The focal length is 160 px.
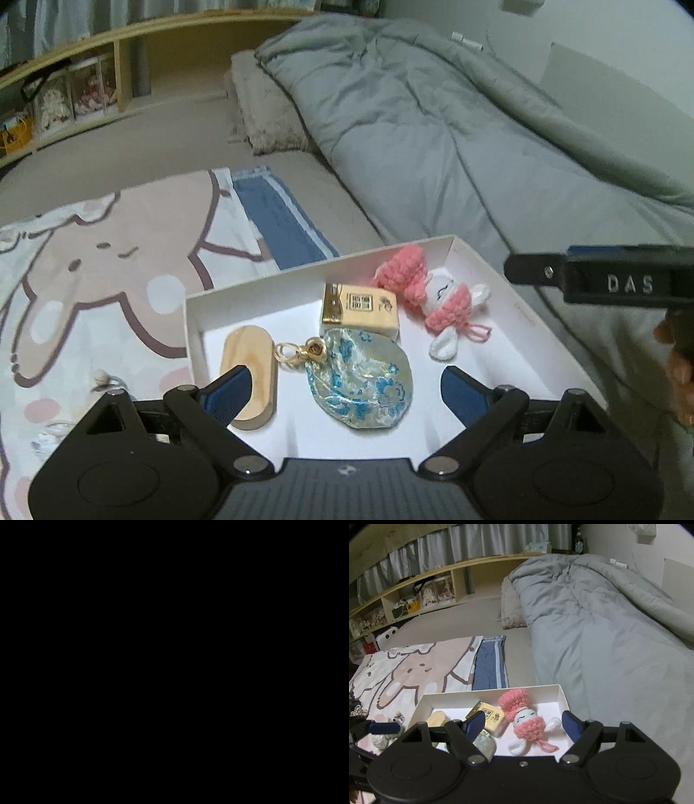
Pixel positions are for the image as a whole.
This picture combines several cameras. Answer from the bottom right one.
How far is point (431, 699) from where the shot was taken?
32.5cm

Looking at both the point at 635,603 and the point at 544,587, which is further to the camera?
the point at 544,587

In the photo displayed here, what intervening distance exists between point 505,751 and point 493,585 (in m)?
1.246

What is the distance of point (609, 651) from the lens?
26.3cm

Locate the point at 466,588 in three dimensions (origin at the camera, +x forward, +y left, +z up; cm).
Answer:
(113.8, 48.6, 71.0)

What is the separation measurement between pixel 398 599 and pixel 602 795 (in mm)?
1702

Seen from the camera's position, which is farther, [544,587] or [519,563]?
[519,563]

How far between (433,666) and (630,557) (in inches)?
42.72

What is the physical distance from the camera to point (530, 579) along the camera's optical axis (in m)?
0.599

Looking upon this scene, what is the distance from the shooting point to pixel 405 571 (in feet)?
3.169

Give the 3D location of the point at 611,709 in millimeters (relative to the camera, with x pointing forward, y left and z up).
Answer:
(203, -124, -52)

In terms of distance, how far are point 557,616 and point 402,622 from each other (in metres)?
1.275

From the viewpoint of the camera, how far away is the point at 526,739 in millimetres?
257

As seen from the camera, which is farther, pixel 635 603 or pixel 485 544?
pixel 485 544

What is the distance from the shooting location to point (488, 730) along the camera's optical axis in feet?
0.911

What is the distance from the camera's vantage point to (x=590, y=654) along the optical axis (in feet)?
0.956

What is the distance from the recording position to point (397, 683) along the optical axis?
41.7 centimetres
